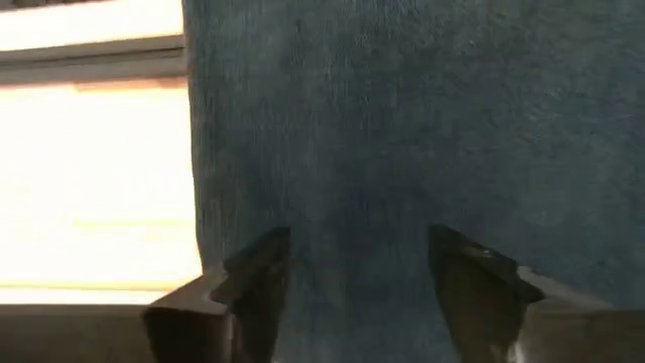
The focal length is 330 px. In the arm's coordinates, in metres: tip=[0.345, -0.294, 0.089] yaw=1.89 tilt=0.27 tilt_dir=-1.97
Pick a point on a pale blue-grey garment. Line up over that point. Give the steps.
Pale blue-grey garment: at (397, 115)
Going straight down, the gripper lands at: (366, 214)
Error right in the image ≈ 0.011 m
Error up in the image ≈ 0.041 m
Image right, in the arm's axes = (cos(yaw), sin(yaw)) = (cos(1.89), sin(1.89)) = (-0.314, 0.949)
Image up, in the arm's axes = (-sin(yaw), cos(yaw)) = (-0.949, -0.314)
Move = error right × image right + error up × image up = 0.011 × (-0.314, 0.949) + 0.041 × (-0.949, -0.314) = (-0.042, -0.002) m
New position = tip + move = (0.345, -0.294) + (-0.042, -0.002) = (0.303, -0.296) m
Length of the move = √((-0.042)² + (-0.002)²) = 0.042 m
Lined up before the move (within 0.02 m)? 0.042 ≥ 0.02, so no
